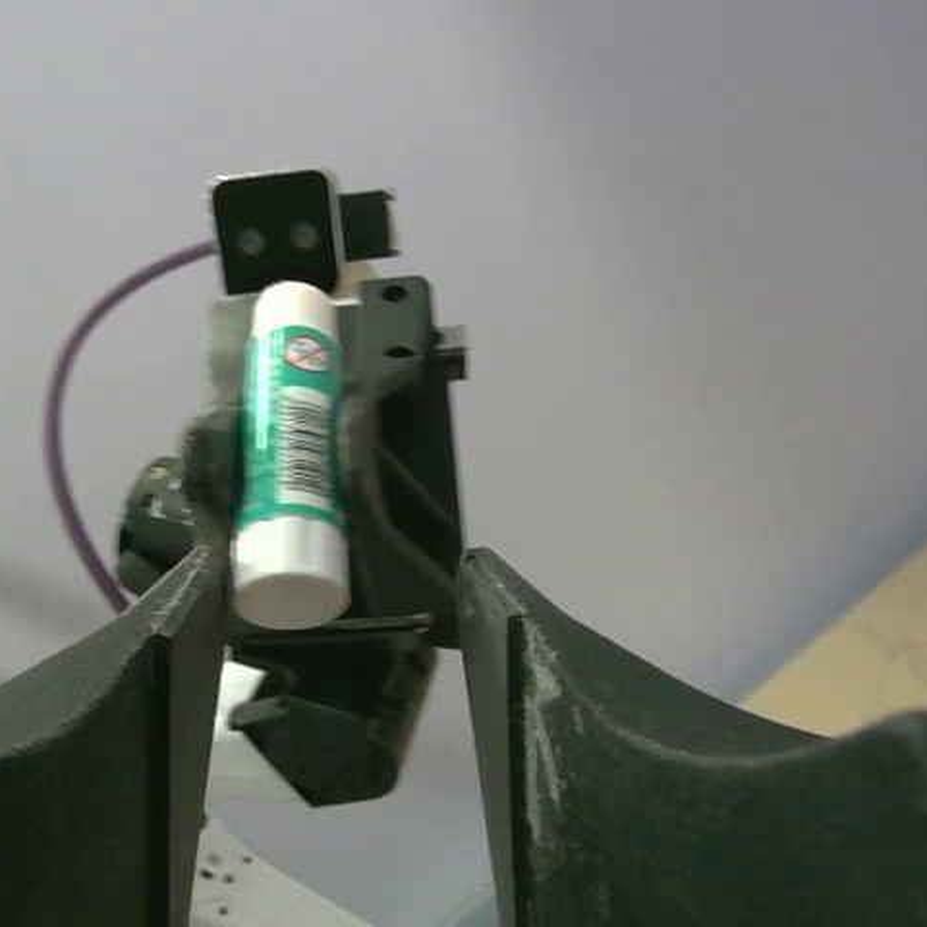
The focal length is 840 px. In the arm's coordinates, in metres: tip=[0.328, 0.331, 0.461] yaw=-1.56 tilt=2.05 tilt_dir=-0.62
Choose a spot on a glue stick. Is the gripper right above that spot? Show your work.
Glue stick: at (290, 454)
Where the gripper would land: (340, 622)
Gap right in the picture ~ 0.017 m (measured in the arm's xy plane; from this camera angle, the point appears left of the landing spot)
Gap up in the picture ~ 0.002 m
Picture right, in the arm's axes = (cos(yaw), sin(yaw)) = (cos(-1.56), sin(-1.56)) = (0.011, -1.000)
Picture up, in the arm's axes = (-sin(yaw), cos(yaw)) = (1.000, 0.011)
Move = gap right * picture right + gap up * picture up = 0.017 * (0.011, -1.000) + 0.002 * (1.000, 0.011) = (0.002, -0.017) m
Target = tip + move = (0.328, 0.331) + (0.002, -0.017) = (0.330, 0.314) m
Length of the move = sqrt(0.002**2 + (-0.017)**2) = 0.017 m
Lined up (within 0.02 m)? 0.017 < 0.02, so yes
